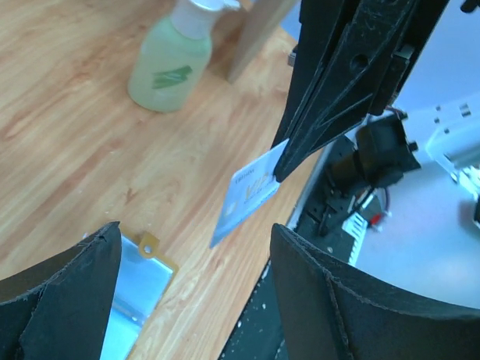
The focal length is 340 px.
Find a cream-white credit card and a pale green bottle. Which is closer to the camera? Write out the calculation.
Cream-white credit card: at (253, 185), depth ≈ 19.2 cm
Pale green bottle: at (176, 46), depth ≈ 38.2 cm
Compare the depths: 19.2 < 38.2
Closer to the camera: cream-white credit card
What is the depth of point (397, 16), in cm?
15.7
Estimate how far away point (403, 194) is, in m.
0.645
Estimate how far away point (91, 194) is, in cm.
40.8
